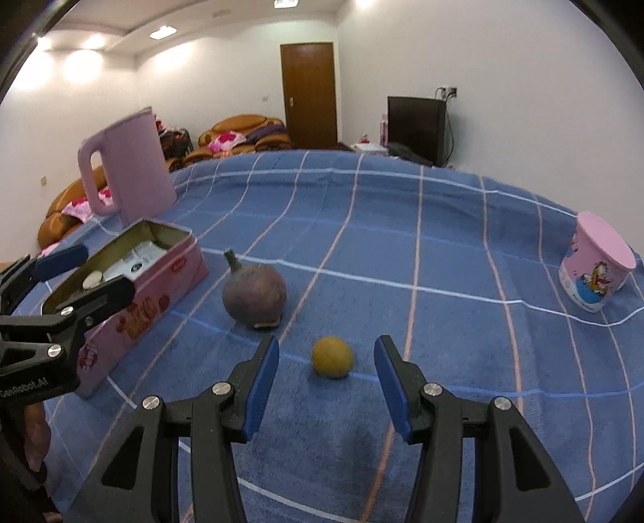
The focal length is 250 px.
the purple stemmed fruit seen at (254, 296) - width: 2 inches
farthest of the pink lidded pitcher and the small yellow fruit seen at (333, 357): The pink lidded pitcher
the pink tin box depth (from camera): 7 inches
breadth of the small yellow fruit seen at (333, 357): 1 inch
